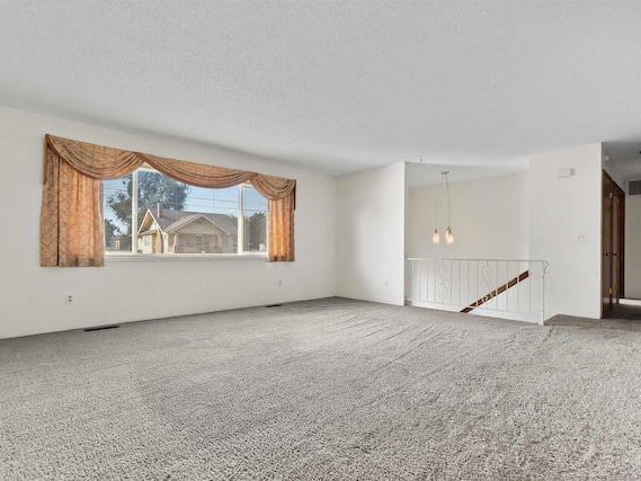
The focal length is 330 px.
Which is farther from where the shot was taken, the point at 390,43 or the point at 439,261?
the point at 439,261

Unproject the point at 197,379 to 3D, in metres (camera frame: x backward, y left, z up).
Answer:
(-2.59, 0.95, -1.07)

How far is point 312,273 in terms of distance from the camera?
6793 millimetres

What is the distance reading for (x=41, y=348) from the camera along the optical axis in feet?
11.1

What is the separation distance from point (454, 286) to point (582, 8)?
6372 millimetres

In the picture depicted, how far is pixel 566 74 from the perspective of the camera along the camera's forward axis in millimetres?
2866

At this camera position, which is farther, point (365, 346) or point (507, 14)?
point (365, 346)

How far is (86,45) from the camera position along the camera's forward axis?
2.60 metres

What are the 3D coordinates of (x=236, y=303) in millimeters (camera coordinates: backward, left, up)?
(-5673, 1430, -1070)

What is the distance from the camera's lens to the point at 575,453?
1.59 m

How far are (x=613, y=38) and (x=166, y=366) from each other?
430cm

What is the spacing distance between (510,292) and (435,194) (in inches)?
111

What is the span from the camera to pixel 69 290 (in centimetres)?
418

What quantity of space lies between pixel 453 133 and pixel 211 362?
4.05 meters

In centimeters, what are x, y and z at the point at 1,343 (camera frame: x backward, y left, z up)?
(-360, 338, -109)

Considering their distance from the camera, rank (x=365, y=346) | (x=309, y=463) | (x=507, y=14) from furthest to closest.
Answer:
(x=365, y=346) > (x=507, y=14) > (x=309, y=463)

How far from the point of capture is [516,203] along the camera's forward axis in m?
6.72

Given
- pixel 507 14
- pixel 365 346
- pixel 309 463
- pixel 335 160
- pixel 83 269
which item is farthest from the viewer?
pixel 335 160

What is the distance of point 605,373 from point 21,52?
534cm

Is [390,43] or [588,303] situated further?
[588,303]

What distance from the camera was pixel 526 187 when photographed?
6.58 meters

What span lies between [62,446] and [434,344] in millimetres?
3095

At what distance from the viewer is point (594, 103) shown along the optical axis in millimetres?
3403
